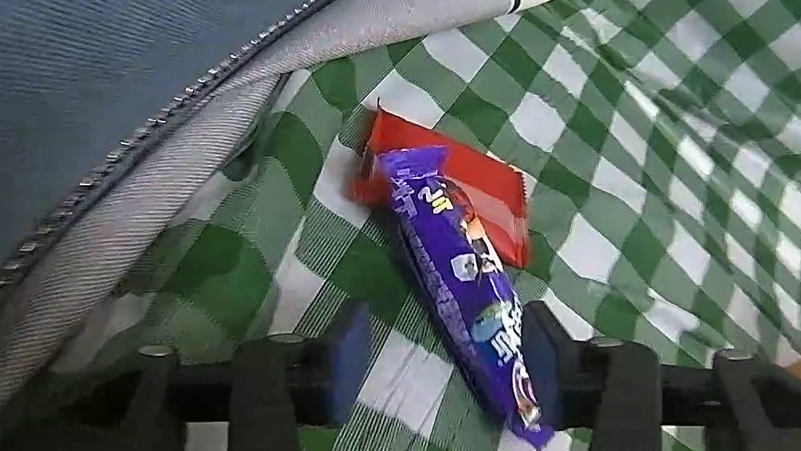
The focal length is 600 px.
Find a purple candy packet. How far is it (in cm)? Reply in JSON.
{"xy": [470, 294], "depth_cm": 19.8}
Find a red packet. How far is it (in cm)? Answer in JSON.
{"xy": [493, 185], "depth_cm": 26.5}
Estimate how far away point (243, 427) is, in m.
0.070
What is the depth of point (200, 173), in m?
0.178
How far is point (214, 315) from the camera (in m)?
0.139
